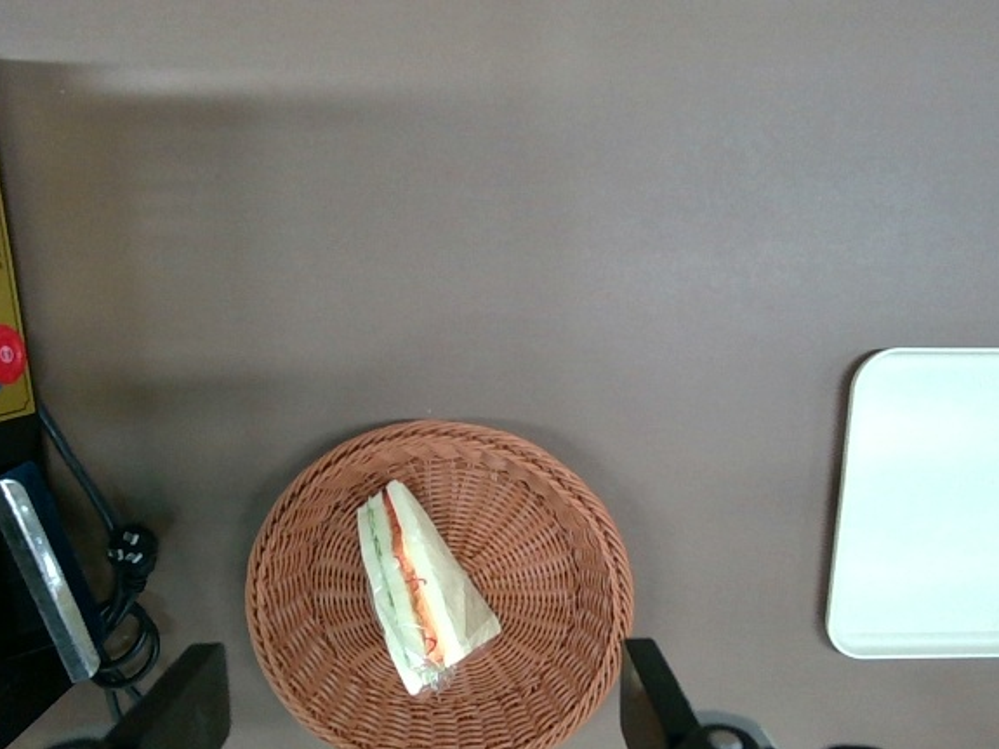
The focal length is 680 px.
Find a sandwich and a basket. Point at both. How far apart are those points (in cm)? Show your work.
Sandwich: pixel (419, 593), depth ≈ 46.0 cm
Basket: pixel (299, 593), depth ≈ 53.9 cm
Gap across the image ≈ 10.9 cm
Depth gap = 53.9 − 46.0 = 7.9 cm
Distance = √(gap across the image² + depth gap²) = √(10.9² + 7.9²) = 13.5 cm
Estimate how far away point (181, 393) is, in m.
0.527
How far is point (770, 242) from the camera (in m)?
0.511
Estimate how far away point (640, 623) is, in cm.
57.4
